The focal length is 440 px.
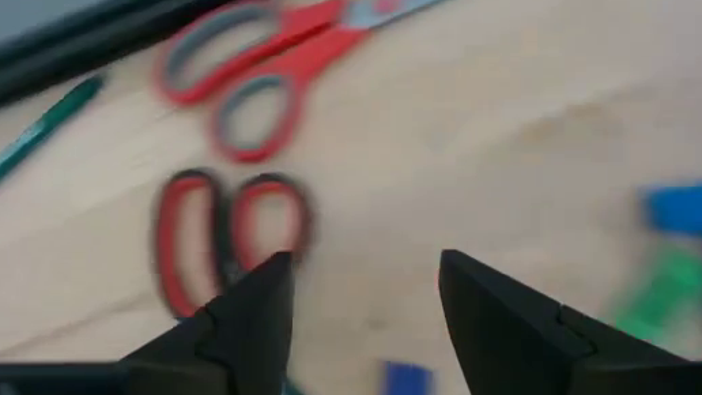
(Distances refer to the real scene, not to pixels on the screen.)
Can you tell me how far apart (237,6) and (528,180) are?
0.527 ft

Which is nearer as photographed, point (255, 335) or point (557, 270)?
point (255, 335)

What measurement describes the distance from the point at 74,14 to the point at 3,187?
9.0 cm

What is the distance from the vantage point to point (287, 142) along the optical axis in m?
0.21

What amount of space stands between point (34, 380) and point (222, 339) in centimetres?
3.0

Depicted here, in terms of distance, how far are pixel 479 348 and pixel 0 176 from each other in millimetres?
232

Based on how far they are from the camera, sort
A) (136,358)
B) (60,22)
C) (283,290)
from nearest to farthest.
(136,358), (283,290), (60,22)

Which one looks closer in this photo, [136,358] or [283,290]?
[136,358]

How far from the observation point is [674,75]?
0.706 feet

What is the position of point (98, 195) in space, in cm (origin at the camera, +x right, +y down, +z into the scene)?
(-12.1, -0.1, 20.4)

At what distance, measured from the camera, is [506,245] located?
203 millimetres

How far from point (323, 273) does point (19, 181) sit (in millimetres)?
154

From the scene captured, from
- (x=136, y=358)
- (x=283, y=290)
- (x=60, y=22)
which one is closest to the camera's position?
(x=136, y=358)

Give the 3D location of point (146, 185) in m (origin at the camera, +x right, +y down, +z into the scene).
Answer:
(-0.098, -0.006, 0.205)

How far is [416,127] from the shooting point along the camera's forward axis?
21.0 cm

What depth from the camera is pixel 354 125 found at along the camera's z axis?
0.21 meters

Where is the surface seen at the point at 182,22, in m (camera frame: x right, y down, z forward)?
(-0.082, -0.085, 0.209)

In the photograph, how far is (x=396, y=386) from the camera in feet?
0.62

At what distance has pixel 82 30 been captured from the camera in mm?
198

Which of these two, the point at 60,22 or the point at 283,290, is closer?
the point at 283,290

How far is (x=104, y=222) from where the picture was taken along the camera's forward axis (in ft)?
0.66

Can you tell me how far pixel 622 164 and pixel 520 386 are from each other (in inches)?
6.85

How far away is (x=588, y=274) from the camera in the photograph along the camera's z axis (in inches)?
7.92
